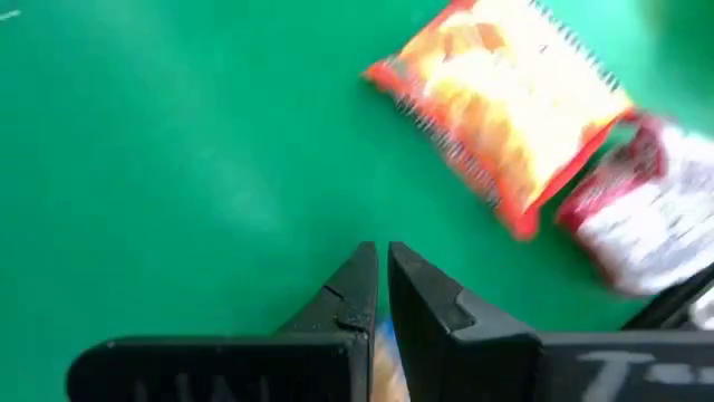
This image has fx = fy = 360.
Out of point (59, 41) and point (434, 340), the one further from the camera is point (59, 41).
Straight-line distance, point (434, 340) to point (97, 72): 26.0 cm.
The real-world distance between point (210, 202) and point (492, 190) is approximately 18.3 cm.
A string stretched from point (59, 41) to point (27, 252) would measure 13.1 cm.
